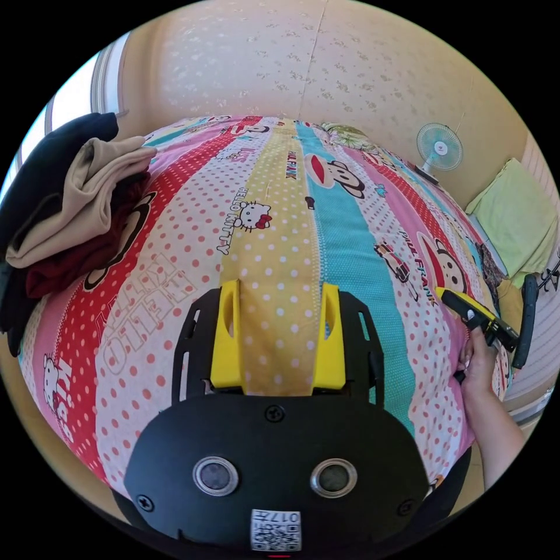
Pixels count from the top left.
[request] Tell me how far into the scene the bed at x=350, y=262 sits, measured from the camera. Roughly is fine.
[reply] 0.24 m.
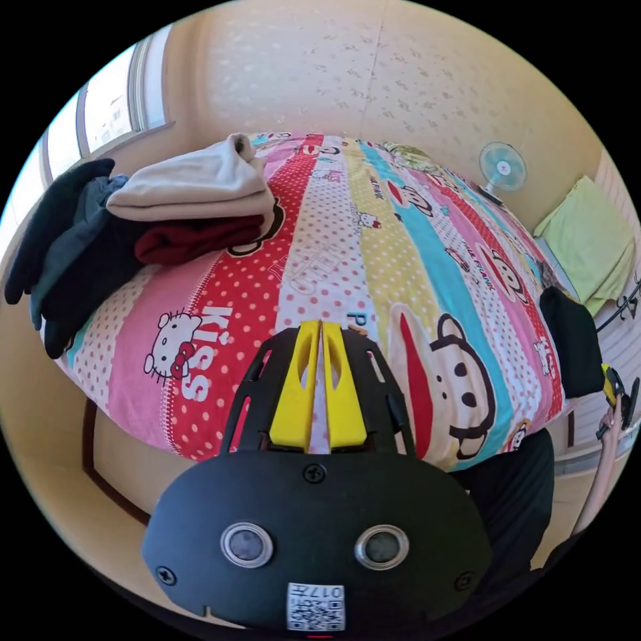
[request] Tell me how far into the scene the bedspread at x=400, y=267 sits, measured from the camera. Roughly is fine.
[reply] 0.34 m.
